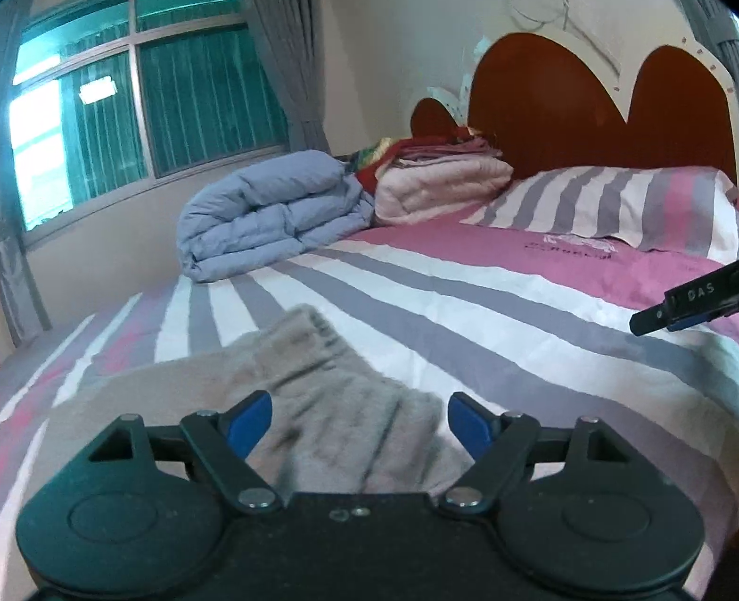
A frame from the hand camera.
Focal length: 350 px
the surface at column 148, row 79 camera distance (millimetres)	1252
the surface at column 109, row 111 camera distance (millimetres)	1189
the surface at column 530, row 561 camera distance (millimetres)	39
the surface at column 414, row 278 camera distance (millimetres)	497
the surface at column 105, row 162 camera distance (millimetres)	1246
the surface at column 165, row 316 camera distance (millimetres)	600
